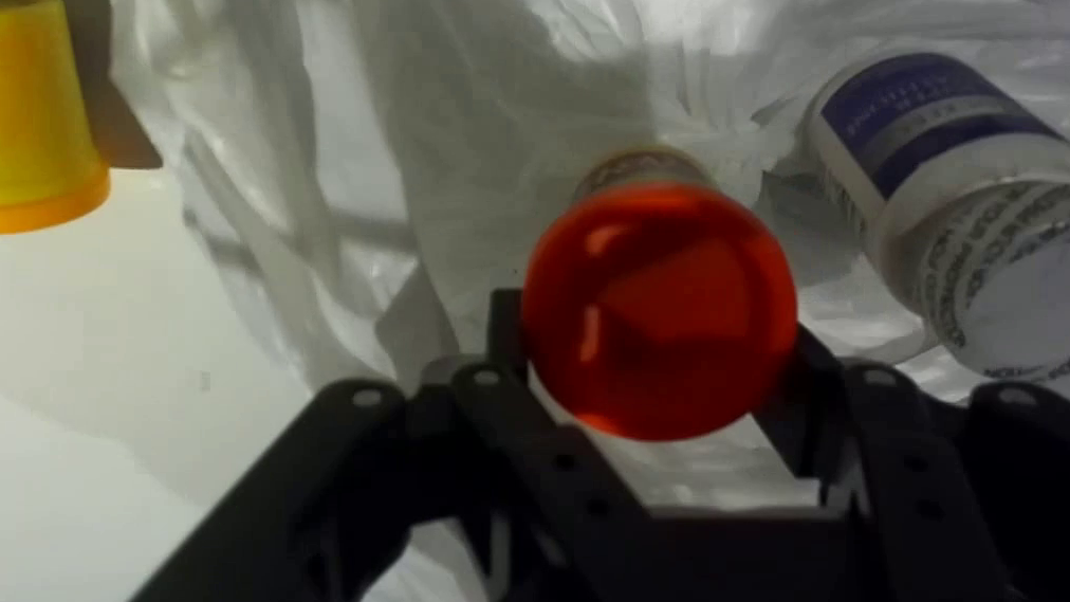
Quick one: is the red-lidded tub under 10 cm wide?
Yes
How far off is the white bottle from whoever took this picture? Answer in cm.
15.2
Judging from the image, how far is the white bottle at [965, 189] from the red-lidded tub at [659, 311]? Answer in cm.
6.7
